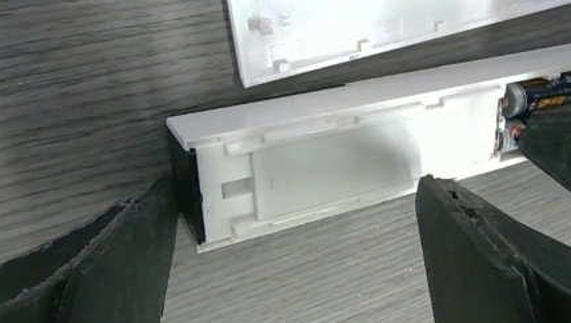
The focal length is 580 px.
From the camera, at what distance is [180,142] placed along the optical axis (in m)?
0.134

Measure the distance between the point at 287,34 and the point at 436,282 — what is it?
0.239ft

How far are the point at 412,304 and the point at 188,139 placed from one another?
11.6cm

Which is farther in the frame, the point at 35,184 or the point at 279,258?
the point at 279,258

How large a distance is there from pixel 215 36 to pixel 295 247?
0.070 m

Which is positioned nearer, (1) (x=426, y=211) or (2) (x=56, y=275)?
(2) (x=56, y=275)

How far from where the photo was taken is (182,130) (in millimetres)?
138

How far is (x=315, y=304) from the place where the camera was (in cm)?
19.0

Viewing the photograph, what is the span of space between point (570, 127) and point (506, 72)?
0.025 m

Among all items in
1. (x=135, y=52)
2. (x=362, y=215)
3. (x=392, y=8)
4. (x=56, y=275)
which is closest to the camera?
(x=56, y=275)

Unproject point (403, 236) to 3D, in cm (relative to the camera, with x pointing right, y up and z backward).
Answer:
(4.0, -2.5, -19.5)

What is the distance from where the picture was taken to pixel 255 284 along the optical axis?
17.8cm

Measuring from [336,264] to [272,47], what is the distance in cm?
7.6

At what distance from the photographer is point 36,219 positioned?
0.144 meters

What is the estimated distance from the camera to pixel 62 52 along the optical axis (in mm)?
133

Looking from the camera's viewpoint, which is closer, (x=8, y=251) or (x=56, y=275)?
(x=56, y=275)

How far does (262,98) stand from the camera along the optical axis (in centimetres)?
15.6

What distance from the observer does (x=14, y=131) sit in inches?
5.32

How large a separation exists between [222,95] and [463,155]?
7.0 cm

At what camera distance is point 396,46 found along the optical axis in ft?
0.543

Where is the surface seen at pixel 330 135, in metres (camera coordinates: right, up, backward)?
(0.011, 0.007, -0.142)

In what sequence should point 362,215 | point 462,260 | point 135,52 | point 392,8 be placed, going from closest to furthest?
1. point 462,260
2. point 135,52
3. point 392,8
4. point 362,215

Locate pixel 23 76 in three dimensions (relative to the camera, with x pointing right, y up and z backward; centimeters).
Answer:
(-5.9, 1.9, -13.1)
